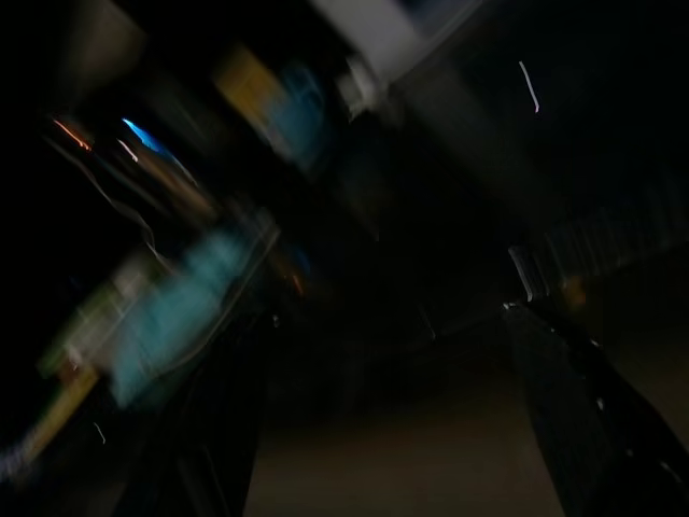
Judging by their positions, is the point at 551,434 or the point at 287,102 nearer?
the point at 551,434

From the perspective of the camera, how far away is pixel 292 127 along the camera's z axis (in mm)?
557

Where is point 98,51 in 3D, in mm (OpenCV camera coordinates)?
(-452, -375, 791)

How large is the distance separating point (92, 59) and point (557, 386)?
3.177 ft

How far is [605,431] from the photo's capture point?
0.068 meters

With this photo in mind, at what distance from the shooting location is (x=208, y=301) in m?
0.431

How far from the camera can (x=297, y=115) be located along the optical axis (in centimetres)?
55.3

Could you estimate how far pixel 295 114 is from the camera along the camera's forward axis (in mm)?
552

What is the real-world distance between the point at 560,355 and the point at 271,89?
24.50 inches

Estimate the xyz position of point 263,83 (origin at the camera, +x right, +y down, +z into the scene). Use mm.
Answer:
(-120, -248, 624)

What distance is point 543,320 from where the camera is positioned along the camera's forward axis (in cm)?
8.9

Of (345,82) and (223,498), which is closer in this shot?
(223,498)

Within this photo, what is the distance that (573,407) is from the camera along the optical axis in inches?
3.00

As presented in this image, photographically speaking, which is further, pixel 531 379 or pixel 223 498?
pixel 531 379

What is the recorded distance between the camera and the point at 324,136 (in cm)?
56.0

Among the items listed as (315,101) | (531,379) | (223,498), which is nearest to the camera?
(223,498)

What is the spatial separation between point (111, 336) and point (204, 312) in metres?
0.269

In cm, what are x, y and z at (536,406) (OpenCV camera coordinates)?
(3.9, 3.1, 9.0)

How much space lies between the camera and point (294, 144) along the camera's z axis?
568 mm

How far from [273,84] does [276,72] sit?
1.8 centimetres

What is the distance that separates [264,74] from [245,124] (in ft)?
0.246

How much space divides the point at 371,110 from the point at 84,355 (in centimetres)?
51.3

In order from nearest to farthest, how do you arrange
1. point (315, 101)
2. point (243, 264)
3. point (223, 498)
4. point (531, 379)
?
point (223, 498), point (531, 379), point (243, 264), point (315, 101)
